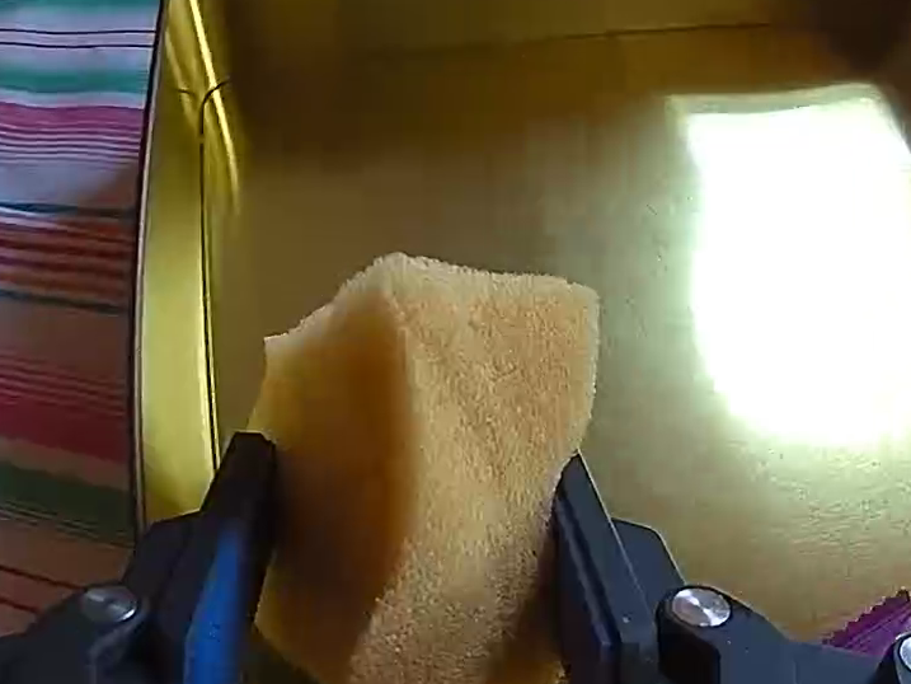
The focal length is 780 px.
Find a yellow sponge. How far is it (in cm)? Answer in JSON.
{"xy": [427, 407], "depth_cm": 9.9}
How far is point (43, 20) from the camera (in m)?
0.259
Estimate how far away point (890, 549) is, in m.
0.147
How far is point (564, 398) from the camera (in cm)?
10.6
